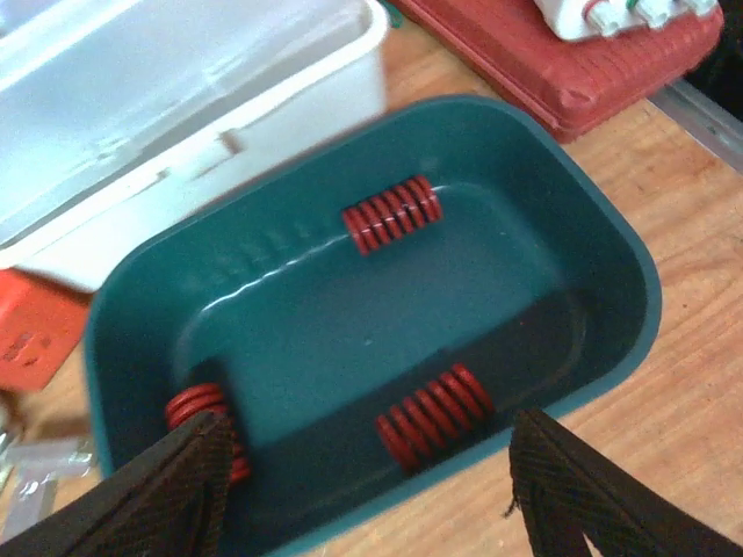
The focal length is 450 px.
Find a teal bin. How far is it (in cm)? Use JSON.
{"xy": [627, 250], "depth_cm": 18.7}
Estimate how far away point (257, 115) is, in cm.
25.0
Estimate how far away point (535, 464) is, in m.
0.083
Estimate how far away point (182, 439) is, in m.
0.077
